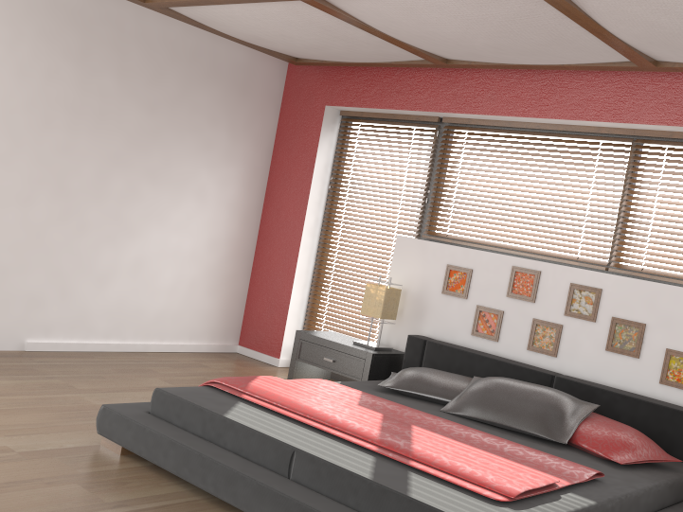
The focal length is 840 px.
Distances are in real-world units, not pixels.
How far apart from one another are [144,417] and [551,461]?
1.81 meters

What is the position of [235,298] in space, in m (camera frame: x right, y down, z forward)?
(-0.87, 0.35, 6.91)

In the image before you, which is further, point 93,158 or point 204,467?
point 93,158

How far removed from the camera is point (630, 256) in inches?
200

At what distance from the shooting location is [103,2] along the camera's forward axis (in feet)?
18.4

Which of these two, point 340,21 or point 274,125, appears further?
point 274,125

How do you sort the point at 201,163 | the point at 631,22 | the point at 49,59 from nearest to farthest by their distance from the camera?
the point at 631,22 < the point at 49,59 < the point at 201,163

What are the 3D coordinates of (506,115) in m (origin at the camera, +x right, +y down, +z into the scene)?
(1.09, -0.92, 5.55)

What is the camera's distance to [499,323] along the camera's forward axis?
17.4 ft

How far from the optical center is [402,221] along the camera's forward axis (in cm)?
626

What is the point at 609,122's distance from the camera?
5082 millimetres

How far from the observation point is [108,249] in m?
5.94

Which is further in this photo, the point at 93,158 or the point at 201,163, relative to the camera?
the point at 201,163

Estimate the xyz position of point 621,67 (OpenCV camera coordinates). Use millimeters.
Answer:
(1588, -1067, 4767)

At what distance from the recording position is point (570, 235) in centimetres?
536

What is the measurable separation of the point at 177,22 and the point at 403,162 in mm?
1918

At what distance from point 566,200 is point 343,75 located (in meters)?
2.09

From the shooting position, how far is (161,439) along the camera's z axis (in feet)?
11.6

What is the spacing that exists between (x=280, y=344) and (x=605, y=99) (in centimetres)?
310

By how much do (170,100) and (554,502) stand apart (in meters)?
4.15

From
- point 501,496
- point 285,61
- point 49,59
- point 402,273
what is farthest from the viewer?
point 285,61

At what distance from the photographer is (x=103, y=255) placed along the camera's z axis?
5914 millimetres

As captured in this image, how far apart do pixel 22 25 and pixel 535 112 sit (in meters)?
3.26
